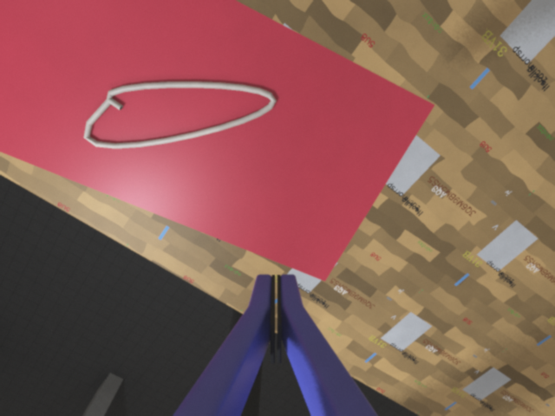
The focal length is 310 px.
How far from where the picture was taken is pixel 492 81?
0.290m

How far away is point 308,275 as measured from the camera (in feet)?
1.232

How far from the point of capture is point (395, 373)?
0.436m

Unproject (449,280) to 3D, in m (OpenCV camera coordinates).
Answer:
(0.210, 0.088, 0.375)

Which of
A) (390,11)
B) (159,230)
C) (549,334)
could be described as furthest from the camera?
(549,334)

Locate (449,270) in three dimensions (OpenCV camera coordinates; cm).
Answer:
(20.7, 7.5, 37.0)

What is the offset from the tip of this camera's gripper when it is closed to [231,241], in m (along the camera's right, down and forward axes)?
(-0.053, 0.000, 0.216)

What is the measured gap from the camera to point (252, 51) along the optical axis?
0.928 ft

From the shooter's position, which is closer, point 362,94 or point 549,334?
point 362,94

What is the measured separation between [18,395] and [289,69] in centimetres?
225.0

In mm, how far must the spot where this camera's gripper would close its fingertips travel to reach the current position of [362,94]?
228

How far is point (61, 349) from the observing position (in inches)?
59.65

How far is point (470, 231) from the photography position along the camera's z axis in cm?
35.0

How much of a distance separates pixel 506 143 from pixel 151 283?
1.369 metres

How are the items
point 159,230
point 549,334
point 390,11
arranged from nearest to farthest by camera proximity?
1. point 390,11
2. point 159,230
3. point 549,334

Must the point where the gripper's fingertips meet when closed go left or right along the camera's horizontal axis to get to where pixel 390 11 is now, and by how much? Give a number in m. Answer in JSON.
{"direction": "right", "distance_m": 0.100}

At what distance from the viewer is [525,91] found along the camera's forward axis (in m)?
0.293

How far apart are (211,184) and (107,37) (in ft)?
0.533

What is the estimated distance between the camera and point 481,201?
336 mm

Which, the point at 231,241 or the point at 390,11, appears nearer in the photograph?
the point at 390,11

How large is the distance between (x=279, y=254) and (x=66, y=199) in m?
0.246

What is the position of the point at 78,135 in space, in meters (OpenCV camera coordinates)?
(-0.203, -0.074, 0.315)

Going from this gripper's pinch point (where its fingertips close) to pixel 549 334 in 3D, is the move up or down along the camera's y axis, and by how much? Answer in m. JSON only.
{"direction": "down", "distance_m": 0.128}

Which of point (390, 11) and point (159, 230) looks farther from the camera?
point (159, 230)

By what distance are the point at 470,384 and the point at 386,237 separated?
28.2 cm

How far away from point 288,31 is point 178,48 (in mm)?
102

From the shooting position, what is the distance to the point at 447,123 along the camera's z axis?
1.001 feet
